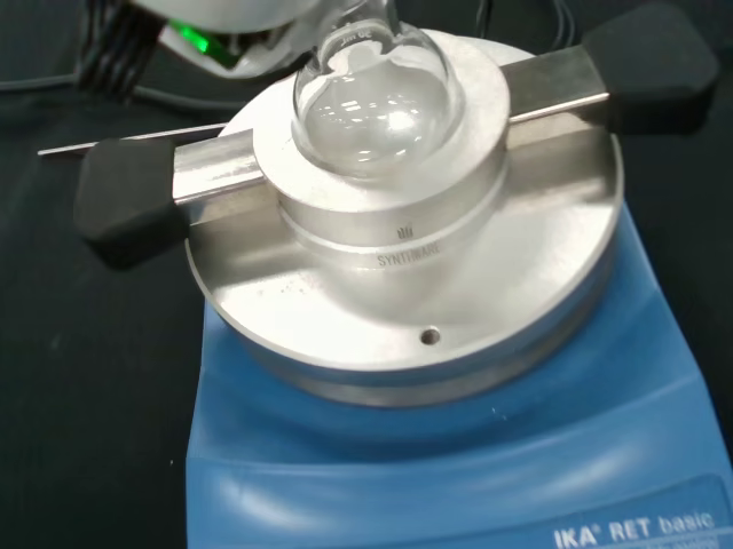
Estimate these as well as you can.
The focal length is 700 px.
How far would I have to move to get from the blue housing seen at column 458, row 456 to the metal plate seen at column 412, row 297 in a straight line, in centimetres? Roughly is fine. approx. 5 centimetres
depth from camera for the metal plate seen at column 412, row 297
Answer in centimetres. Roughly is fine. approx. 21 centimetres
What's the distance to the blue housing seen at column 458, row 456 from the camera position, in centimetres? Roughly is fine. approx. 22 centimetres
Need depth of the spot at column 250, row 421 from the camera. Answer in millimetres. approx. 237 millimetres
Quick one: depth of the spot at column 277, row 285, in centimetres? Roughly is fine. approx. 23 centimetres
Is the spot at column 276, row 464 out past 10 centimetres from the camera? yes
